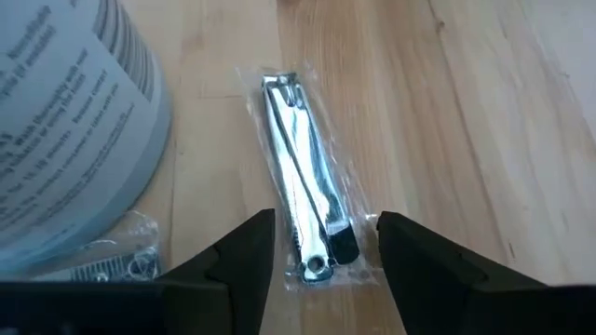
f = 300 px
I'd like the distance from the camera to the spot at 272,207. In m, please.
Roughly 0.112 metres from the viewpoint.
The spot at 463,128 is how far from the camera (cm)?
It's 12.7 centimetres away.
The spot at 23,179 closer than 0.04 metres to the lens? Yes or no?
no
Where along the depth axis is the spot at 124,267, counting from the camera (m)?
Around 0.102 metres.
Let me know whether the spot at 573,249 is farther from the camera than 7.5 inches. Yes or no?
no
